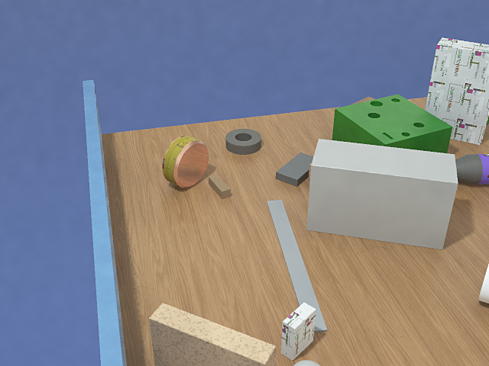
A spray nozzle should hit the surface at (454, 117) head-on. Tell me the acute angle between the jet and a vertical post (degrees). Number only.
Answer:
90
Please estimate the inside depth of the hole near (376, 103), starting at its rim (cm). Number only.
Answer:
0.7
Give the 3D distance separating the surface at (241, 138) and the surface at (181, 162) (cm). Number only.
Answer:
20.9
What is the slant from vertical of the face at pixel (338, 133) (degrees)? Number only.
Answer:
0
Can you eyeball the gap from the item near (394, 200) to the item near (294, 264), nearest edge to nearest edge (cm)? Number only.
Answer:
2.2
